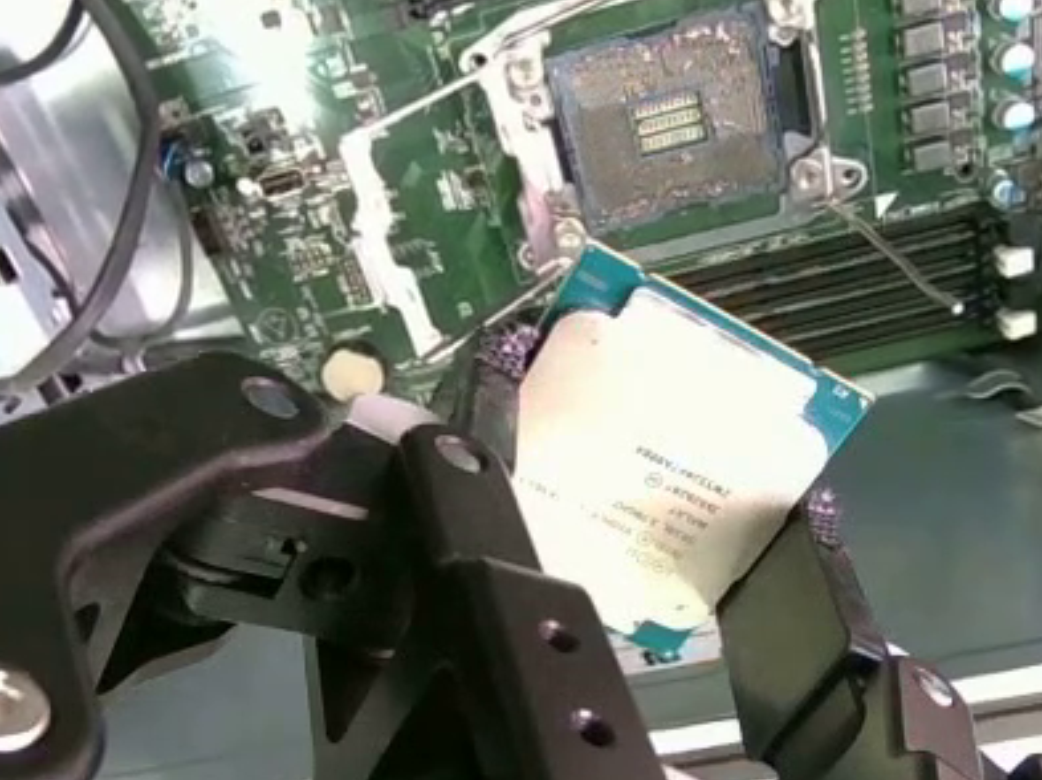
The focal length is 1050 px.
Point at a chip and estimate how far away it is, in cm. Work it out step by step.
Location: (669, 128)
Endpoints: (565, 147), (773, 95)
Span in the image = √((773 − 565)² + (147 − 95)²) = 214 px
True span ≈ 5.9 cm
Distance = focal length × true span ÷ span in the image = 1050 × 5.9 ÷ 214 = 28.9 cm
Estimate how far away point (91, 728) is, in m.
0.07
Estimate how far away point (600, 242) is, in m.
0.31
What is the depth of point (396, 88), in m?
0.29
